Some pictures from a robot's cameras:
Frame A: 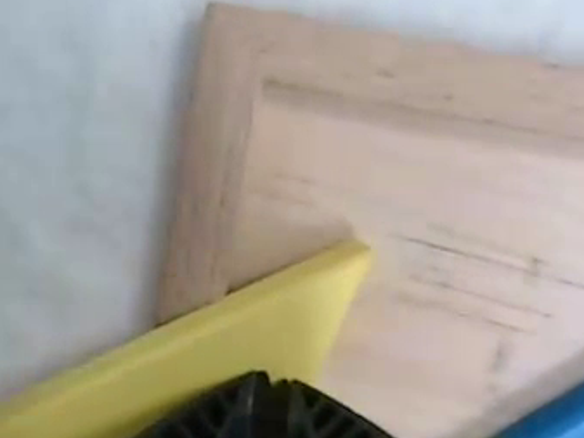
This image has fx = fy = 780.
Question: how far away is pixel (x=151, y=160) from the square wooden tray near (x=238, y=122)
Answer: 0.017 metres

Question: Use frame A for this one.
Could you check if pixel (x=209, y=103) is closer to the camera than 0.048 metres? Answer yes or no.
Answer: no

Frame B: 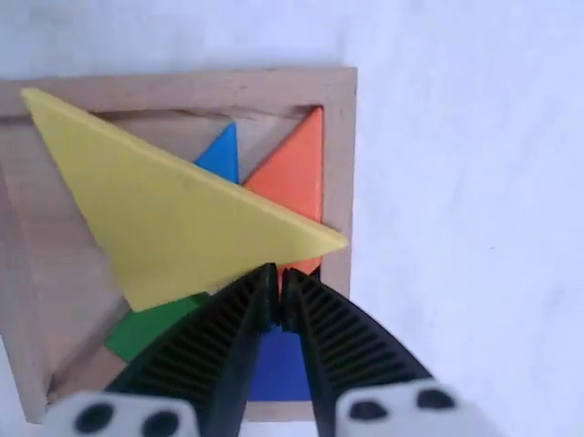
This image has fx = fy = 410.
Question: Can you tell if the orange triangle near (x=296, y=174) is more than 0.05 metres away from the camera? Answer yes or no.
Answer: yes

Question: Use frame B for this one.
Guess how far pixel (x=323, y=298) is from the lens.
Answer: 0.109 metres

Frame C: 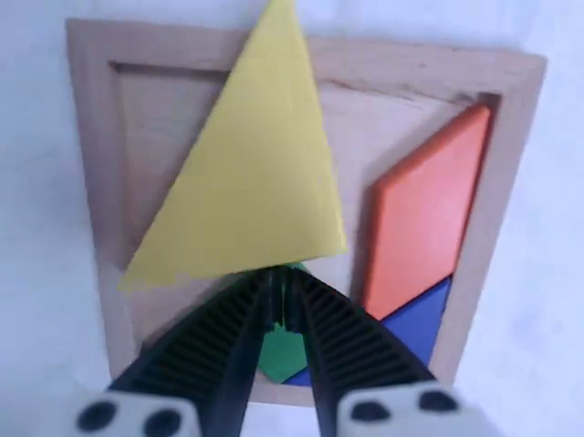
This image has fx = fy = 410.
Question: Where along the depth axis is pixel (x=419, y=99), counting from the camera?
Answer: 0.112 metres

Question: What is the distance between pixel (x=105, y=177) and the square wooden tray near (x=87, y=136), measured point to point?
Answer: 0.012 metres

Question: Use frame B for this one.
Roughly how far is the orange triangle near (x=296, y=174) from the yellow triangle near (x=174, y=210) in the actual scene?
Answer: 0.038 metres

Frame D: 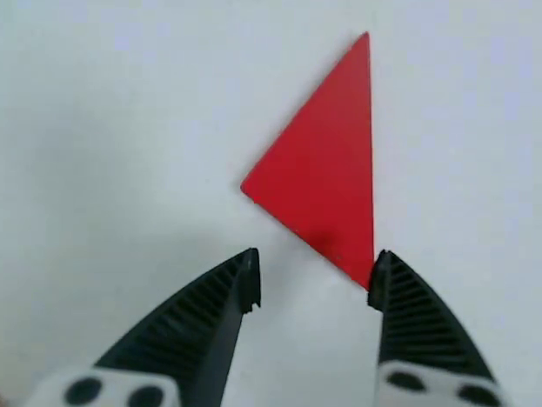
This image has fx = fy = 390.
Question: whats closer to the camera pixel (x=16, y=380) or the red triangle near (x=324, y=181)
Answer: the red triangle near (x=324, y=181)

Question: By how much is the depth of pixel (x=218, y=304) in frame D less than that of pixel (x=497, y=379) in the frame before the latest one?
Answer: 0.048 metres

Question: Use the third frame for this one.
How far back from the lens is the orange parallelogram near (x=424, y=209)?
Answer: 0.117 metres

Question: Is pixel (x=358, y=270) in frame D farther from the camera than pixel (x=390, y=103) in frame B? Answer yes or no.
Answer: yes

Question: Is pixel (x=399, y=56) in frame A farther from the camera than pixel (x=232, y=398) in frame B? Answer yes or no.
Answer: yes

